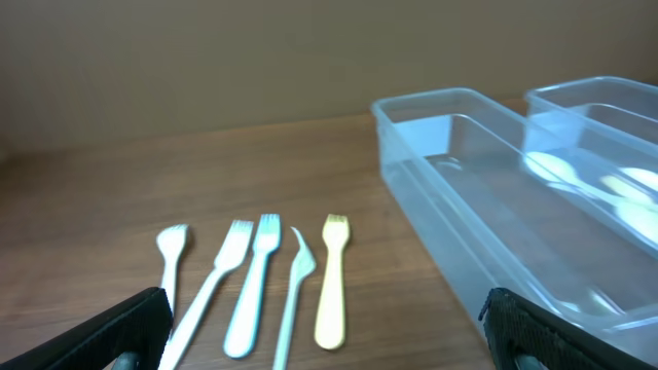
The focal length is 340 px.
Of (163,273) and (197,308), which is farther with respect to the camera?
(163,273)

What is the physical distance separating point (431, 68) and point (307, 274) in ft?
1.459

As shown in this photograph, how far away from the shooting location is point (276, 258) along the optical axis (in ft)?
1.112

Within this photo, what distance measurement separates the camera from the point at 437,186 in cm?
26.2

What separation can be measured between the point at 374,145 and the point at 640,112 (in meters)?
0.321

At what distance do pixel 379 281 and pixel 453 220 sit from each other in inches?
3.76

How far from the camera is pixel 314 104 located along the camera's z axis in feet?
1.982

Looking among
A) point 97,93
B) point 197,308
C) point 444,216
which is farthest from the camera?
point 97,93

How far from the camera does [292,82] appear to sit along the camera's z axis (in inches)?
22.74

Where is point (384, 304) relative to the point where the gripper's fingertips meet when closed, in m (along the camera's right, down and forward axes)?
(0.048, 0.068, 0.190)

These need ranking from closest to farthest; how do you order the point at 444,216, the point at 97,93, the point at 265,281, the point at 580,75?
the point at 444,216 → the point at 265,281 → the point at 97,93 → the point at 580,75

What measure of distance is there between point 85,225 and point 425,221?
15.80 inches

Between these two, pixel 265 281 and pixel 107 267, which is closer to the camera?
pixel 265 281

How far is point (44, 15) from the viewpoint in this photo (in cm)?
48.6

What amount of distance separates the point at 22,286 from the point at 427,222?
16.05 inches

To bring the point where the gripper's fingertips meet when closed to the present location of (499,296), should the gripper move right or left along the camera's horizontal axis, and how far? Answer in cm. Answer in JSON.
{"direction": "right", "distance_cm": 4.6}

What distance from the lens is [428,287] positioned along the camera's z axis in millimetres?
296

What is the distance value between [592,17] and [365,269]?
1.982ft

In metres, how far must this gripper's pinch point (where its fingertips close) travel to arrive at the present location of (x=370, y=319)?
0.199

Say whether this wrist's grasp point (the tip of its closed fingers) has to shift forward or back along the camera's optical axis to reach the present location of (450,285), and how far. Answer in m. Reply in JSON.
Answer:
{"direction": "forward", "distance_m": 0.198}

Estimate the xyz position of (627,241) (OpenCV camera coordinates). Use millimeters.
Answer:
(291, 53, 322)

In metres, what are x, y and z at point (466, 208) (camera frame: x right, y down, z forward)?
(0.095, 0.015, 0.231)

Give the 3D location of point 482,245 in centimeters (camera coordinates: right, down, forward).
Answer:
(9.9, 3.8, 21.4)

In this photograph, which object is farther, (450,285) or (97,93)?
(97,93)

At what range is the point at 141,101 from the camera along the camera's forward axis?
0.570m

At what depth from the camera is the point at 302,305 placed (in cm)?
29.0

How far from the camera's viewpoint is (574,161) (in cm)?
32.4
